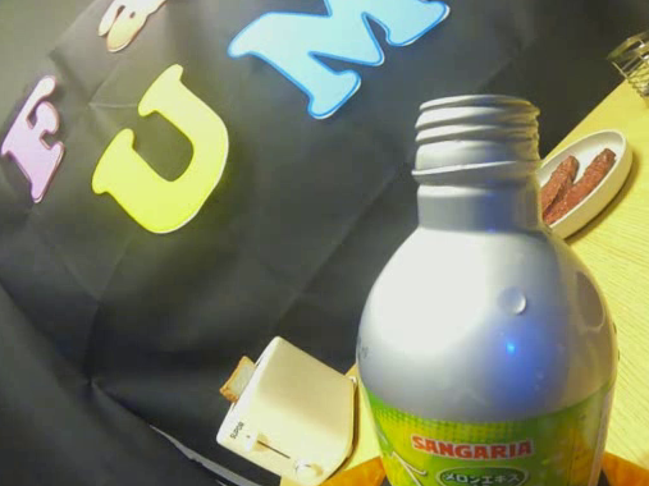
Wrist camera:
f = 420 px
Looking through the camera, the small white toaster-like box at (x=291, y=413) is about 45.6 centimeters away.
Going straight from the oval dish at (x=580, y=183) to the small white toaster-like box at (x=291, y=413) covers 47.1 centimeters.
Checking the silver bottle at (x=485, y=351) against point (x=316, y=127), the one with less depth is the silver bottle at (x=485, y=351).
